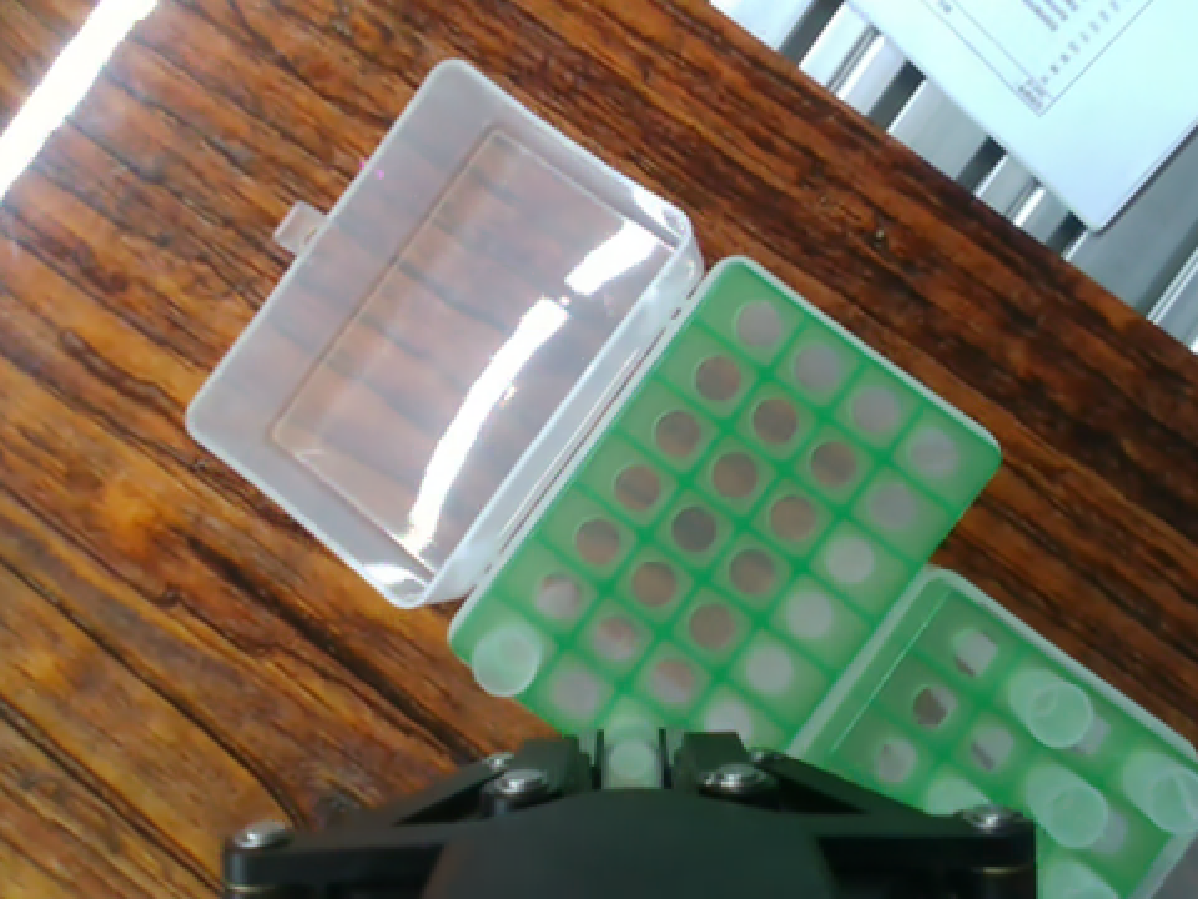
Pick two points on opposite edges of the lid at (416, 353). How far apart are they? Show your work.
Real span ≈ 17.0 cm
Edge pixels: (295, 517), (573, 142)
Apparent span = sqrt((573 - 295)^2 + (517 - 142)^2) = 467 px
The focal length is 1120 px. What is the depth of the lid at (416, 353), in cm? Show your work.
Distance from the camera = focal length * real span / apparent span = 1120 * 17.0 / 467 = 40.8 cm
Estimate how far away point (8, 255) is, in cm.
41.0
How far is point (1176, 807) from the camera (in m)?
0.275
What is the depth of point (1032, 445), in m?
0.415
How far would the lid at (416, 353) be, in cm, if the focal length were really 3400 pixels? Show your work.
Distance from the camera = focal length * real span / apparent span = 3400 * 17.0 / 467 = 123.8 cm
